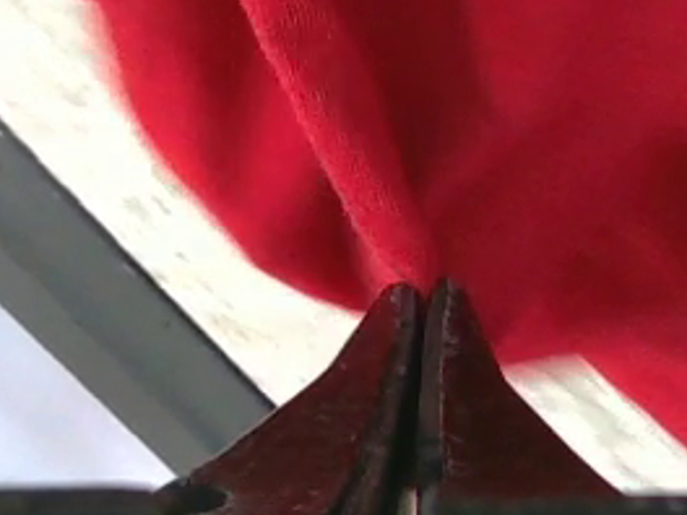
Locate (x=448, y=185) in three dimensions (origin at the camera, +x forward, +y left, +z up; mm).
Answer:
(195, -20, 14)

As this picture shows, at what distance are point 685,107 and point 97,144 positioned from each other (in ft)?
0.677

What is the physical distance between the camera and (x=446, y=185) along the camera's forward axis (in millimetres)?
195

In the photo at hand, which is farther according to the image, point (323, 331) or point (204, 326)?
point (204, 326)

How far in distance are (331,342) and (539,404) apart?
7.5 centimetres

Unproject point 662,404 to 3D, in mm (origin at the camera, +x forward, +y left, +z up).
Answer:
(249, -79, -36)

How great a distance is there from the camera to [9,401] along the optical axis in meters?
0.575

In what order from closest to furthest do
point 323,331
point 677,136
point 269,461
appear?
point 269,461
point 677,136
point 323,331

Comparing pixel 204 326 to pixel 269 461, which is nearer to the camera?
pixel 269 461

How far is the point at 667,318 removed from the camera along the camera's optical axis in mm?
216

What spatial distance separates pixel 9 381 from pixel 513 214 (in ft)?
1.347

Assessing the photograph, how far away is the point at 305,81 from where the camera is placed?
0.176m

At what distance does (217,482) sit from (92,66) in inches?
9.56

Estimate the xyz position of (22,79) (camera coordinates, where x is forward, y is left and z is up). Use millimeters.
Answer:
(332, 101, 57)

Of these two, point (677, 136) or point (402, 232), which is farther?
point (677, 136)

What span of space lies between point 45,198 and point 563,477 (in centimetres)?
32.6

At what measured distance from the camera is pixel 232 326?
0.368m

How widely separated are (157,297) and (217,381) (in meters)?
0.043

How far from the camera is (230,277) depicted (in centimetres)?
34.4

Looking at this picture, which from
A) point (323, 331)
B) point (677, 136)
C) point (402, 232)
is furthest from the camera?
point (323, 331)

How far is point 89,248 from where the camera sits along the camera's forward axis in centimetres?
38.6

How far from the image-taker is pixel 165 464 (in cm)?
49.4

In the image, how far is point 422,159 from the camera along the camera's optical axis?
7.62 inches
